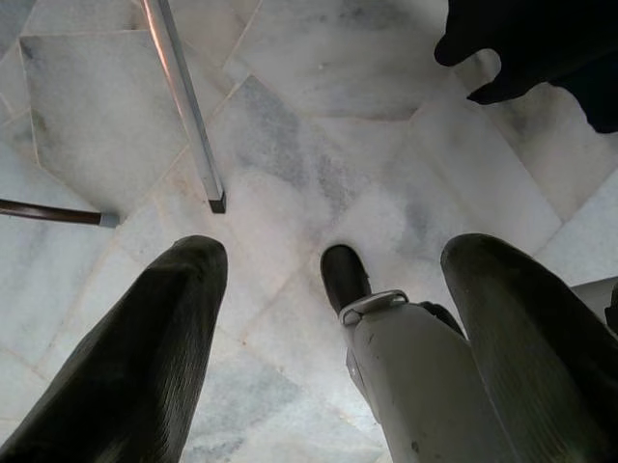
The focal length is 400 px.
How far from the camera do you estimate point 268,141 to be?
62.8 centimetres

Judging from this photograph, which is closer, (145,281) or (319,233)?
(145,281)

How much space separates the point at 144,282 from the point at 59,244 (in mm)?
686

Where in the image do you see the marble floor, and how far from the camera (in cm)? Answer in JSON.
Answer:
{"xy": [320, 173], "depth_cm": 63.2}

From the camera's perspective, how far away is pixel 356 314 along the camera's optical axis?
359mm

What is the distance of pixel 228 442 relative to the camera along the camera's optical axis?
0.66 meters

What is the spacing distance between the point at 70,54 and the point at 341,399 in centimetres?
71.5

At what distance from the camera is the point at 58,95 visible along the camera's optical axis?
623mm

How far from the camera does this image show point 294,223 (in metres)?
0.64

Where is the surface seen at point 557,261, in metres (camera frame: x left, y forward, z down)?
(-0.404, 0.648, 0.050)

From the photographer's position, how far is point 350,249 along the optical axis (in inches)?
25.03

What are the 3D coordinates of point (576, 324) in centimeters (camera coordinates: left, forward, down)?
(-4.2, 6.3, 1.5)

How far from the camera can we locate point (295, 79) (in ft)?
2.04

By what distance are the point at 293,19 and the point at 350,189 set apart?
286 mm

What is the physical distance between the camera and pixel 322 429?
0.65m

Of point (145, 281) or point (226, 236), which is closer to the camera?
point (145, 281)

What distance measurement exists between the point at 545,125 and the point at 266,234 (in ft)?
1.60
